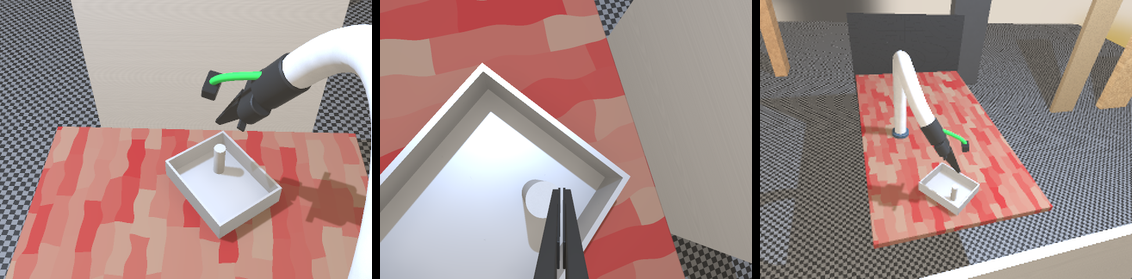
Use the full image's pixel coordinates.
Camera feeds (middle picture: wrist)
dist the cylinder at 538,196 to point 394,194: 14 centimeters
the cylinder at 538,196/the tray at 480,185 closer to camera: The cylinder
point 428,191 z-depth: 23 centimeters
